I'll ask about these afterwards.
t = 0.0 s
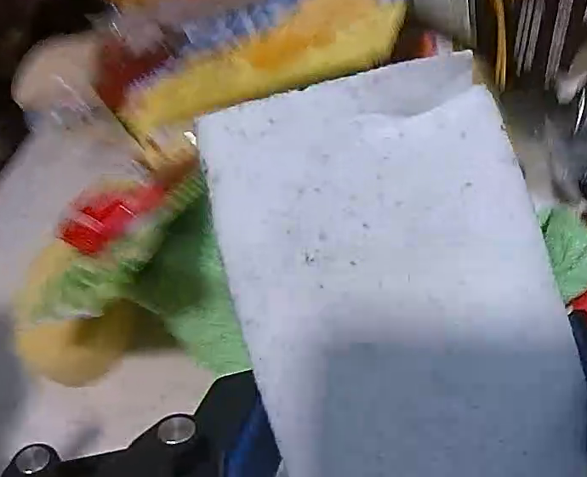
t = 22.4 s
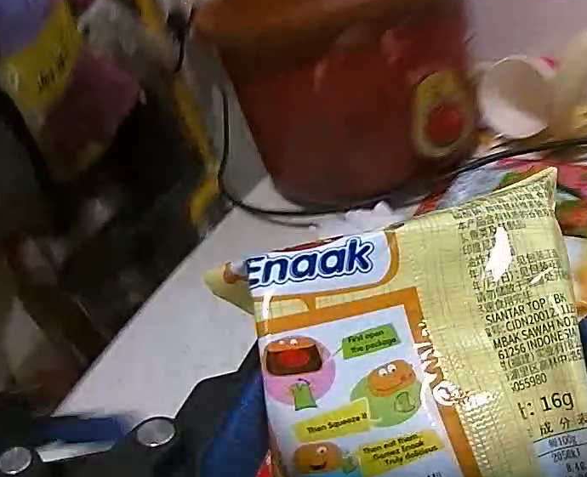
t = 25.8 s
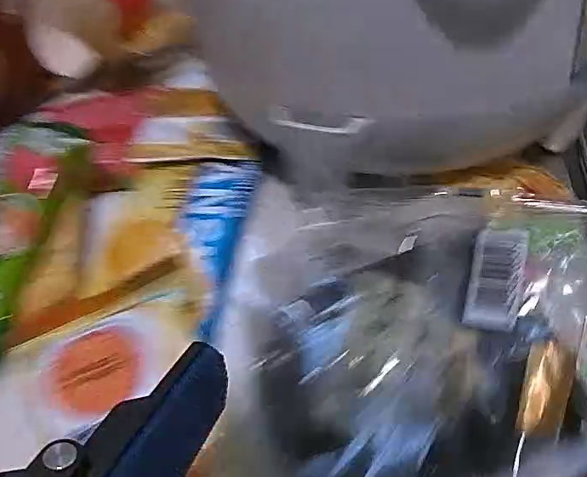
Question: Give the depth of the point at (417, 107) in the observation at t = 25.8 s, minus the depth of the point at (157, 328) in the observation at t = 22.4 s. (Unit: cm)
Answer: -24.6 centimeters

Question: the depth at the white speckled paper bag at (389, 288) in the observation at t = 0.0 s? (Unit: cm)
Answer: 9.2 centimeters

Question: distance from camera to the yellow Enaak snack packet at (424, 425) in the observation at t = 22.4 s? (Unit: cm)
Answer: 9.1 centimeters

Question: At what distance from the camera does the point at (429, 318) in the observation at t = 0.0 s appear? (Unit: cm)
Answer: 9.1 centimeters

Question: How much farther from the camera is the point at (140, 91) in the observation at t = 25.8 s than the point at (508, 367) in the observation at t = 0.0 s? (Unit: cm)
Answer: 22.8 centimeters

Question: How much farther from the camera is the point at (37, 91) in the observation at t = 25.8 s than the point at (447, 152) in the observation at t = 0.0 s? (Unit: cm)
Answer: 22.6 centimeters

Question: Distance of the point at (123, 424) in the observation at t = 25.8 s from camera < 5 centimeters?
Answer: no

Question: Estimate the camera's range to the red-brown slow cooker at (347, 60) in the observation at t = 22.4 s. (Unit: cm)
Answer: 33.5 centimeters

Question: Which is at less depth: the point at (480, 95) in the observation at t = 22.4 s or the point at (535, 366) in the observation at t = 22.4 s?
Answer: the point at (535, 366) in the observation at t = 22.4 s

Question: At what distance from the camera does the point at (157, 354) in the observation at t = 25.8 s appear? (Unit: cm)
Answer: 18.4 centimeters

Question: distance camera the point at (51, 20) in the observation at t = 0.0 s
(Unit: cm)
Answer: 70.8 centimeters

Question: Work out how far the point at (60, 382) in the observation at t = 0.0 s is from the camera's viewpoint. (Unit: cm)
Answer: 22.0 centimeters

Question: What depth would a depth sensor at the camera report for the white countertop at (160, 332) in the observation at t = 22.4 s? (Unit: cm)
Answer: 41.1 centimeters

